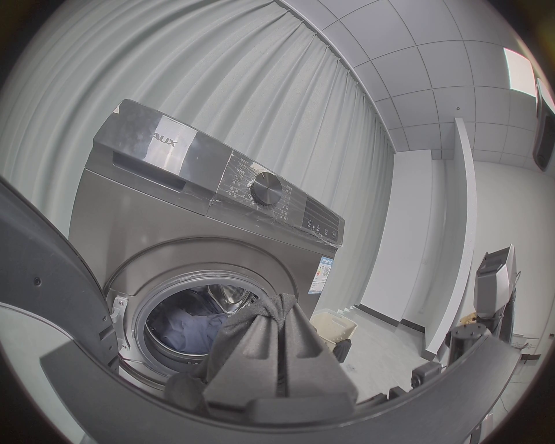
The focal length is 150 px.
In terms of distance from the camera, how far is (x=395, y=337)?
1.244 meters

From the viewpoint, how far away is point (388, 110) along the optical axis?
5.608ft

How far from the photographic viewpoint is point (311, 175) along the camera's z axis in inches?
42.39

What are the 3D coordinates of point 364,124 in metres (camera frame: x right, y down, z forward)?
(1.154, -1.275, 1.600)

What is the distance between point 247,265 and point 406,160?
354.9 centimetres

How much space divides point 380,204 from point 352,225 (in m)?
1.003

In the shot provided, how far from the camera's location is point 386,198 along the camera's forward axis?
2205 mm

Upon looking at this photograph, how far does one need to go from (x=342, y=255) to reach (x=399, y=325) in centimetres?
169.7

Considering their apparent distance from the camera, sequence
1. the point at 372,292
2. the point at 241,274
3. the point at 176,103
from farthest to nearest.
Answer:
1. the point at 372,292
2. the point at 176,103
3. the point at 241,274

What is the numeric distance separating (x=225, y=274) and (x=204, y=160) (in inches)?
7.89

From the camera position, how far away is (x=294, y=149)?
38.39 inches

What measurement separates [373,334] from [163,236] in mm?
2100

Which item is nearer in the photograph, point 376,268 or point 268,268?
point 268,268

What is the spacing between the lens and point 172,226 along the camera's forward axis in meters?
0.200

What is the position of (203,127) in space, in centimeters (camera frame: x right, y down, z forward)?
(-37.0, -46.7, 62.9)

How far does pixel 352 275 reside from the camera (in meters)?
1.701

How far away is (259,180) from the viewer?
10.07 inches

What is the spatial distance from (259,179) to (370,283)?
8.675ft

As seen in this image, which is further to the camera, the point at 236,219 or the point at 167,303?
the point at 167,303

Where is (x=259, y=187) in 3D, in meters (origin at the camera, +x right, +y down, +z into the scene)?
(-0.031, -0.058, 0.255)

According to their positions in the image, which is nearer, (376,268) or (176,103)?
(176,103)

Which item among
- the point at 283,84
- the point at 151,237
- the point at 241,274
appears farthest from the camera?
the point at 283,84

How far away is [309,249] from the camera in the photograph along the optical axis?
0.366m
